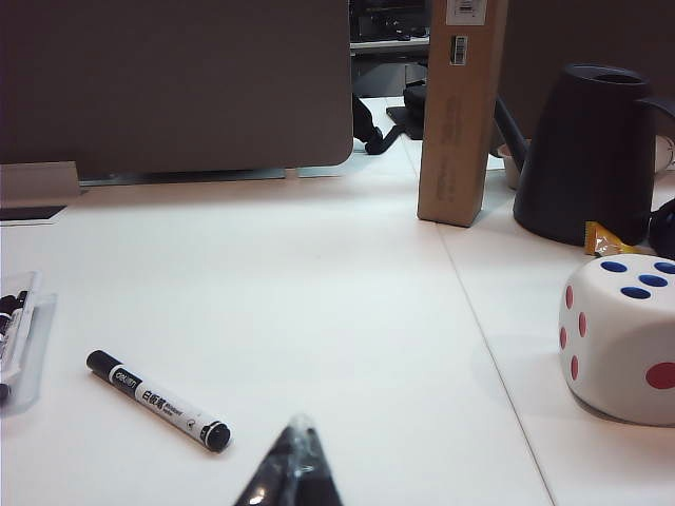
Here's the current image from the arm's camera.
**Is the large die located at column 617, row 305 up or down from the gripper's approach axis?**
In gripper coordinates, pointing straight at the large die located at column 617, row 305 requires the gripper to move down.

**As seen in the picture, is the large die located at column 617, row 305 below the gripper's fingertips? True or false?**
False.

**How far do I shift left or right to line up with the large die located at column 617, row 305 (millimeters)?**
For the large die located at column 617, row 305: 160 mm to the right.

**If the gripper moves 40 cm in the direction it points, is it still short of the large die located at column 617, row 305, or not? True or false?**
false

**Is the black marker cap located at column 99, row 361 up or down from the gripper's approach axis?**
In the gripper's frame, pointing straight at the black marker cap located at column 99, row 361 requires the gripper to move down.

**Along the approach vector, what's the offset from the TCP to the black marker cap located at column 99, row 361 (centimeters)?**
Estimated 18.9 cm.

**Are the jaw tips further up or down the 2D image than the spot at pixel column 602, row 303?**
In the 2D image, the jaw tips appear further down.

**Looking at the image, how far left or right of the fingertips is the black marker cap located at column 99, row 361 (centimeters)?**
It's 17.1 cm to the left.

